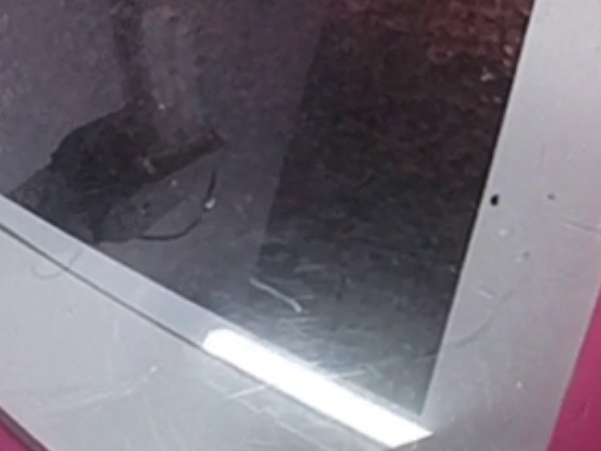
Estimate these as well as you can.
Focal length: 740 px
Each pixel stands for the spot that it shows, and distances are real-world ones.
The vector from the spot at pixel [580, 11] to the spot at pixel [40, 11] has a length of 0.119 m.
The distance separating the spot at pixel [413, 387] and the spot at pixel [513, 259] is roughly 0.025 m.
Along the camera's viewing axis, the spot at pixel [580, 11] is 0.089 m out.
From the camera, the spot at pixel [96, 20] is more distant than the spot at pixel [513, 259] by 0.048 m.
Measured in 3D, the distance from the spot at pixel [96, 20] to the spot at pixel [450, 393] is 0.101 m.
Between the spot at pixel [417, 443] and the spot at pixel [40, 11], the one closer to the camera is the spot at pixel [417, 443].
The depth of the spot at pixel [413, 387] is 0.108 m.
